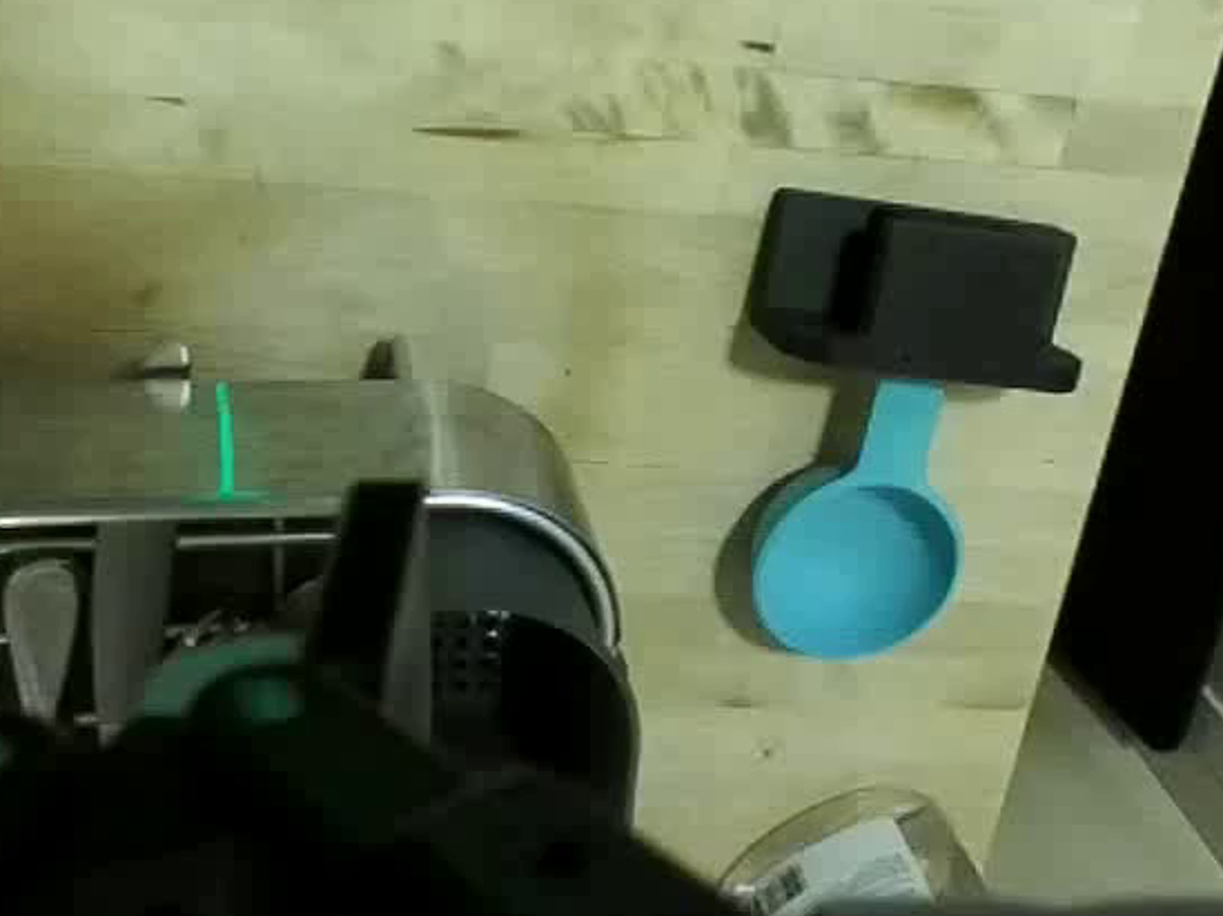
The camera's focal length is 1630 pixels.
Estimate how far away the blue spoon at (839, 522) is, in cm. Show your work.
Real size ≈ 6.3 cm
Edges: (758, 533), (948, 508)
Apparent size = √((948 - 758)² + (533 - 508)²) = 192 px
Depth = focal length · real size / apparent size = 1630 · 6.3 / 192 = 53.5 cm
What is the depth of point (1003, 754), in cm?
62.0
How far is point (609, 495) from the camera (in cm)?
55.2
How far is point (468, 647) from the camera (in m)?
0.385
